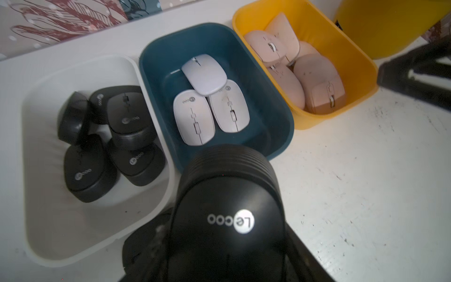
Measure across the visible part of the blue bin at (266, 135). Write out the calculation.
True size ≈ 16.8 cm
Opposite edges: (158, 120), (268, 78)
Apparent size = √((268 − 158)² + (120 − 78)²) = 118 px
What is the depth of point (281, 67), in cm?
28.3
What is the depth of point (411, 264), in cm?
21.1
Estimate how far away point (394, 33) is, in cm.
28.2
